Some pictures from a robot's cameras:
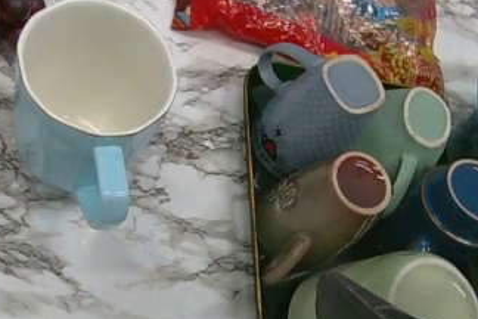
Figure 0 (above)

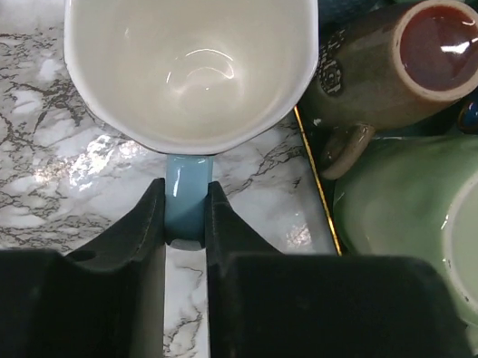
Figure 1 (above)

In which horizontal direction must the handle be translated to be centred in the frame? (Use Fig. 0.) right
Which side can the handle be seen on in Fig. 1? right
